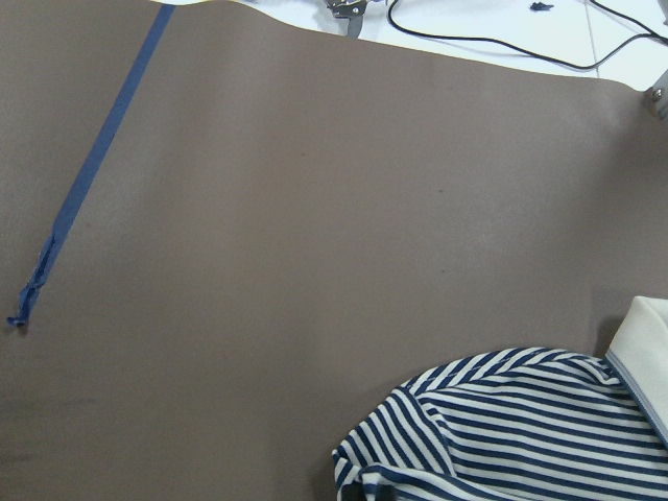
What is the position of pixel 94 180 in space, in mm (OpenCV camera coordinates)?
(-141, -43, 285)

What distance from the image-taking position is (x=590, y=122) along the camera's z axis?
0.350m

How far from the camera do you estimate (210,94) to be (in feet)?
1.066

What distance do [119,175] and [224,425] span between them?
15.9 cm

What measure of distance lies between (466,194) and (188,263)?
0.175m

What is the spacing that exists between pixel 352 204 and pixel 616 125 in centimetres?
21.0

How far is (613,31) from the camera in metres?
0.580

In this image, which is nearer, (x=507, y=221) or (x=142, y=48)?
(x=507, y=221)

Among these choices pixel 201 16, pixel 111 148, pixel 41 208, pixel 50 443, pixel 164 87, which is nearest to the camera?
pixel 50 443

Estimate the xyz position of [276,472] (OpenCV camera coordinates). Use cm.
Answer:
(-2.7, 10.1, 22.4)

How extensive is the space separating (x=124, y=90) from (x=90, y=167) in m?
0.064

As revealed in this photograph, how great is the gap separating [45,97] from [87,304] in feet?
0.495

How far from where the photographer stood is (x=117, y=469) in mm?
217

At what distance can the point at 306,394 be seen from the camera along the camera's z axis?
0.791 feet

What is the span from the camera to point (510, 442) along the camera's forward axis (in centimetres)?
23.6

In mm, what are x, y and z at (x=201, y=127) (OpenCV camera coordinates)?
(-85, -80, 311)

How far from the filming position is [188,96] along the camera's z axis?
0.322 m

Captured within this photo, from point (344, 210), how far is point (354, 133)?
0.203ft

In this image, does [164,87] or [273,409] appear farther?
[164,87]

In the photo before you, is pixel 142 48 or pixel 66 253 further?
pixel 142 48

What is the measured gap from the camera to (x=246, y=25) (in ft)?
1.178

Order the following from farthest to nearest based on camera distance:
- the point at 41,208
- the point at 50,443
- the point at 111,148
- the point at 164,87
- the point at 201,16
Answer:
the point at 201,16, the point at 164,87, the point at 111,148, the point at 41,208, the point at 50,443

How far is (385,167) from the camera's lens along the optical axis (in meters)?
0.312
